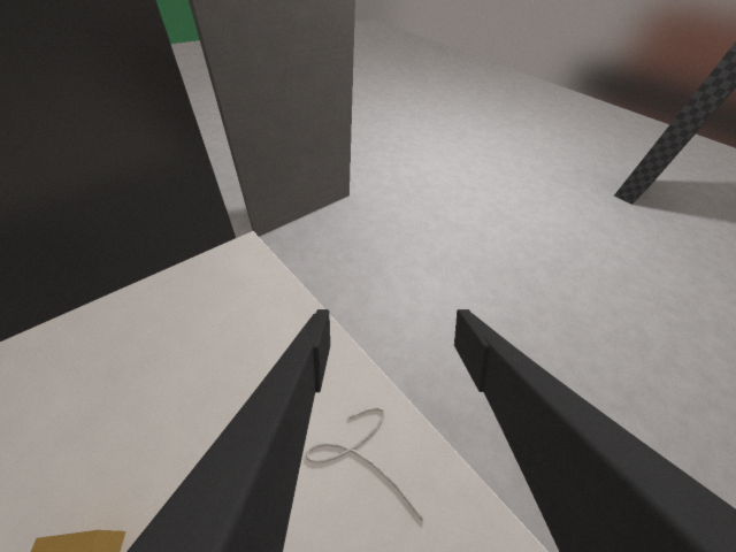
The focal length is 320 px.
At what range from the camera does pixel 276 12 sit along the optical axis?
1093 millimetres

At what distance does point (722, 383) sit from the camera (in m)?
1.305

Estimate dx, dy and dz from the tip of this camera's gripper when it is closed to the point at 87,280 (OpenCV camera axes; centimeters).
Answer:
(-57.8, -1.7, 48.5)

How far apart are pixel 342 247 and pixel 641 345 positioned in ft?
4.746

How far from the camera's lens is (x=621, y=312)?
151.1 cm

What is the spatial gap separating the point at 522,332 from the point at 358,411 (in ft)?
3.958

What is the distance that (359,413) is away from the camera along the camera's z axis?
0.409 m

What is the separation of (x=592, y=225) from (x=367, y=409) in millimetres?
2109

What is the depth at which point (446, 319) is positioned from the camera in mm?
1415

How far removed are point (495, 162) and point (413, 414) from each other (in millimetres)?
2360

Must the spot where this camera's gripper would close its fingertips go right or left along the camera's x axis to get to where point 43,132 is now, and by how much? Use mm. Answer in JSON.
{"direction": "left", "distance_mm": 493}

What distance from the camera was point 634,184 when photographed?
204.9cm

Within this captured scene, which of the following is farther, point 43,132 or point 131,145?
point 131,145

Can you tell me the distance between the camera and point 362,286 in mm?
1500

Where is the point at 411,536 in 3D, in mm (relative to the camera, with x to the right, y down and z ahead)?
(46, 278, 336)

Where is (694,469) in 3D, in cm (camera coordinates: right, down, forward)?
(112.3, 66.7, 108.5)

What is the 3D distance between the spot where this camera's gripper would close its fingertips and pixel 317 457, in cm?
30.5

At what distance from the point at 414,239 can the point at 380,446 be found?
4.697 ft

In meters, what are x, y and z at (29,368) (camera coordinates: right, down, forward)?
(-0.452, 0.124, 0.420)

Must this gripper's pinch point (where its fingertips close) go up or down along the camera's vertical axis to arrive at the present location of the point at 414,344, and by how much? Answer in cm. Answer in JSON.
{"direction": "down", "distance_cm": 26.2}

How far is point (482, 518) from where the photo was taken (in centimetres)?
35.0

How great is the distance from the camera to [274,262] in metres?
0.571

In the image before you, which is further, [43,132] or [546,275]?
[546,275]

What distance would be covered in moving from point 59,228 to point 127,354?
0.301 meters

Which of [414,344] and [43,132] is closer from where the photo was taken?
[43,132]

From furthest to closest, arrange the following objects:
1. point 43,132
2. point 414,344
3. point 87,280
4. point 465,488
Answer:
point 414,344
point 87,280
point 43,132
point 465,488

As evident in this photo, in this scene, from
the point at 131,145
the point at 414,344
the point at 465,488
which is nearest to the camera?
the point at 465,488
